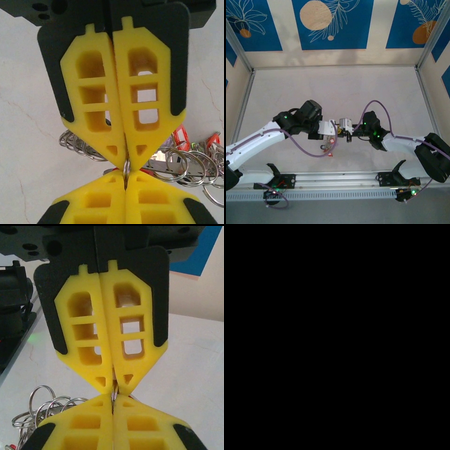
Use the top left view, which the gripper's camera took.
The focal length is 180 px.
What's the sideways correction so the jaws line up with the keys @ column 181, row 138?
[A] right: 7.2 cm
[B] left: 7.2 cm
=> A
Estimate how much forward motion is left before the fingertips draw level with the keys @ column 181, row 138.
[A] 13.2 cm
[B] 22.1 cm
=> A
